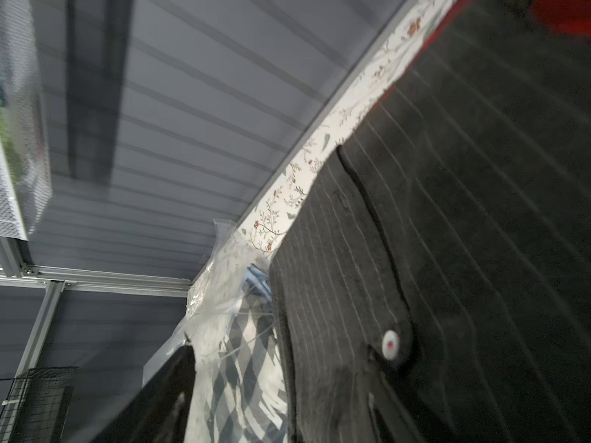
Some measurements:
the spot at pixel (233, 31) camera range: 0.304 m
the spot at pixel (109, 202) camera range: 0.502 m
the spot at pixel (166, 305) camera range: 0.818 m
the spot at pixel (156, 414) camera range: 0.066 m
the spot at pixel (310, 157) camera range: 0.386 m
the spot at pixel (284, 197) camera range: 0.429 m
